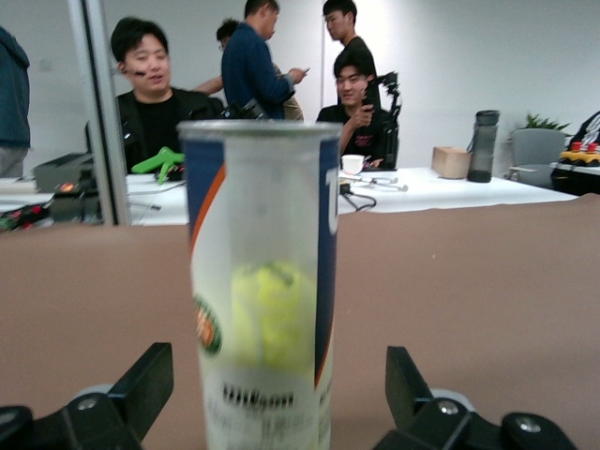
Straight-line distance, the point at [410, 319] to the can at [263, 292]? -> About 28.7 cm
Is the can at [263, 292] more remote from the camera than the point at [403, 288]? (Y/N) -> N
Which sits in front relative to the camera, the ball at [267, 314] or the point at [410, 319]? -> The ball at [267, 314]
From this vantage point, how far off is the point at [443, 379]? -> About 30.9 cm
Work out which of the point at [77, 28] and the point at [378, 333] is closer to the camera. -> The point at [378, 333]
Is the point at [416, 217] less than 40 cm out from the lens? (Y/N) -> N
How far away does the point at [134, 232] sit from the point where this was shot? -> About 63.2 cm
